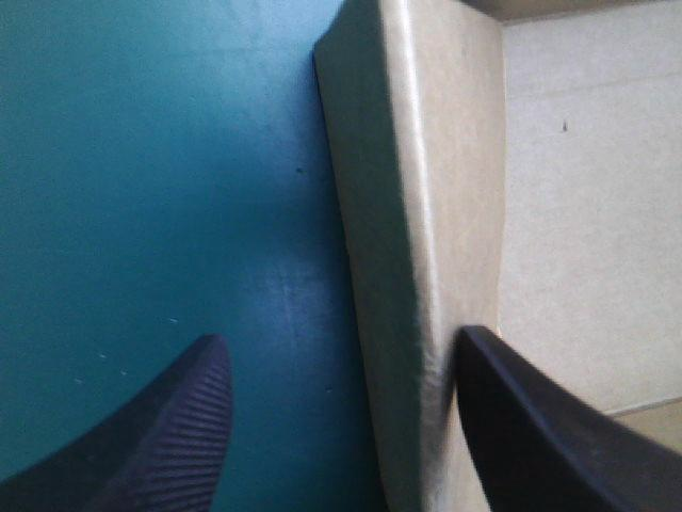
am i left of the teal-green cover at (128, 160)
(Y/N)
N
How far is the teal-green cover at (128, 160) from where the picture was taken (centimeters)? Roughly is fine.
19 cm
In the end effector's frame, what's the up/down move from the current aim to the teal-green cover at (128, 160) (centimeters)? Roughly is fine.
up: 3 cm
